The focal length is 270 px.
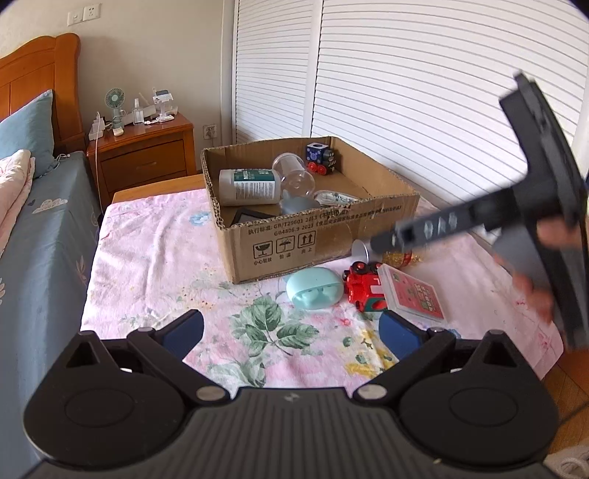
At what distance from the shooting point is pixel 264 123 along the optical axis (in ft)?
3.94

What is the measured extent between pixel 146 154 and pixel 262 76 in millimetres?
624

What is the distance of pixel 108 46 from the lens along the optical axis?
0.84m

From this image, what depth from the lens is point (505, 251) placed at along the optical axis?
155mm

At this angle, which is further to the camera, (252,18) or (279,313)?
(252,18)

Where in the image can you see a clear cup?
(295, 175)

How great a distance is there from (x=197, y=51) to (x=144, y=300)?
1.47 metres

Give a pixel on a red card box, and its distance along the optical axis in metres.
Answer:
[416, 297], 0.254 metres

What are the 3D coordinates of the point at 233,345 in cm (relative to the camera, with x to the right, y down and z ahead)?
(-5.3, 9.1, 24.2)

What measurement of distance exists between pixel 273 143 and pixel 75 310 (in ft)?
1.77

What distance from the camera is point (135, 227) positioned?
36.8 cm

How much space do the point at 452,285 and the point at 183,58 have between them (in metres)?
1.56

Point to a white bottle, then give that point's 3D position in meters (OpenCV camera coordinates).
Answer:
(250,186), at (-0.053, -0.081, 0.355)

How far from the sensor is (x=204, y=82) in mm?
1291

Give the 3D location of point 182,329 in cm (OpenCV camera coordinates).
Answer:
(-4.9, 3.6, 11.2)

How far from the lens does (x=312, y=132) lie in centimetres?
89.3

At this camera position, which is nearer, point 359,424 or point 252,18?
point 359,424

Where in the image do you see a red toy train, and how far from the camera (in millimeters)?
(363, 286), 276 millimeters

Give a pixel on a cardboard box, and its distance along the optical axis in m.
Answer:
(295, 240), 0.287 m

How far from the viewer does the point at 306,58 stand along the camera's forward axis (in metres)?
0.78

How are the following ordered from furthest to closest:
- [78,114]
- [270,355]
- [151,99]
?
[151,99], [78,114], [270,355]

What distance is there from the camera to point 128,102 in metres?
1.09

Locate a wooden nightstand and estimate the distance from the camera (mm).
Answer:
(144, 151), 979 mm
